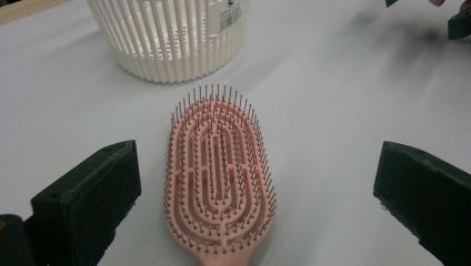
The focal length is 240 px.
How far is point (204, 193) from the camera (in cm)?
16.6
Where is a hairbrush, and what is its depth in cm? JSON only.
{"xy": [218, 191], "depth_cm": 16.6}
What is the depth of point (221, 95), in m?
0.232
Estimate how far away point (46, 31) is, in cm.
27.8
